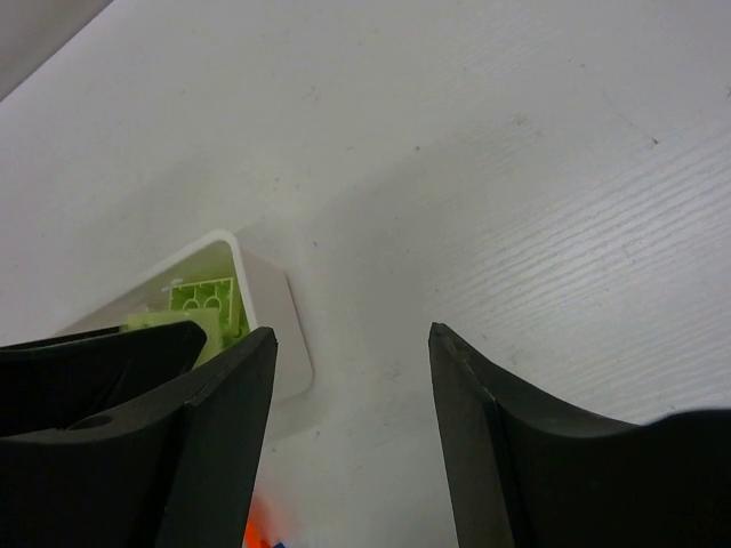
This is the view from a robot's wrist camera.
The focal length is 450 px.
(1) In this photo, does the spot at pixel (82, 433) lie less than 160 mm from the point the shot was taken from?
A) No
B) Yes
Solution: B) Yes
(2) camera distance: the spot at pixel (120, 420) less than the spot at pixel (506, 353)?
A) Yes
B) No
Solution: A) Yes
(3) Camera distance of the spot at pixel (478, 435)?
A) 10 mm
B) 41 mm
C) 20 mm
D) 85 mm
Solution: D) 85 mm
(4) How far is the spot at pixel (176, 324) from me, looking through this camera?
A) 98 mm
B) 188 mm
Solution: B) 188 mm
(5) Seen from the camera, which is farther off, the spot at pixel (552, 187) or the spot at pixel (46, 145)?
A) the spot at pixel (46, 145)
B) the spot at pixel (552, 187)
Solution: A) the spot at pixel (46, 145)
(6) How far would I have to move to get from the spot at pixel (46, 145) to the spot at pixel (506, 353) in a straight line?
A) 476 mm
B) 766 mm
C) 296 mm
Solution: A) 476 mm
